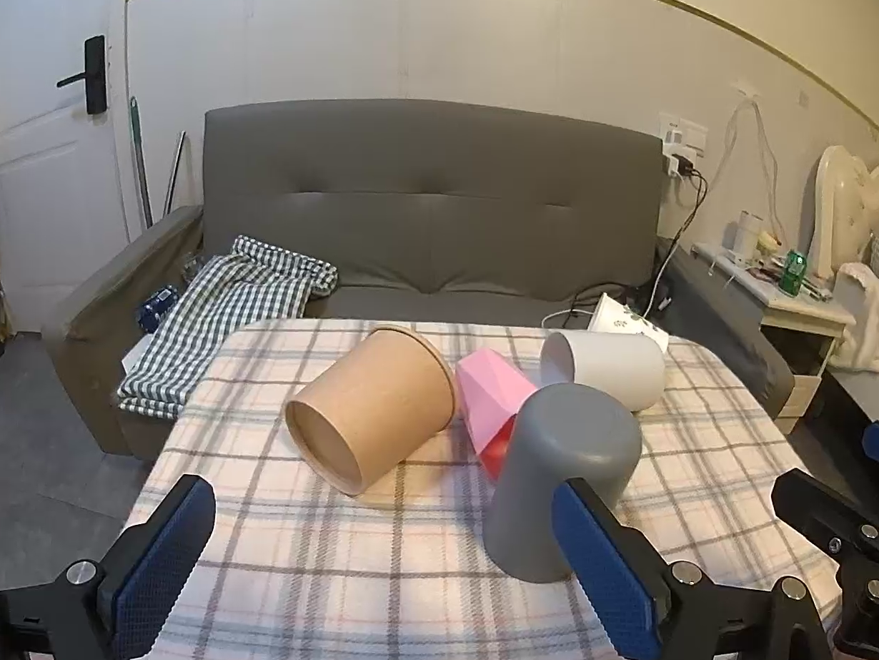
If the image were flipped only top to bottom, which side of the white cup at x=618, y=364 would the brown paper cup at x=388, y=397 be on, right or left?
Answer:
Left
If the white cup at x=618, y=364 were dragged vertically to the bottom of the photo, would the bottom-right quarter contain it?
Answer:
Yes
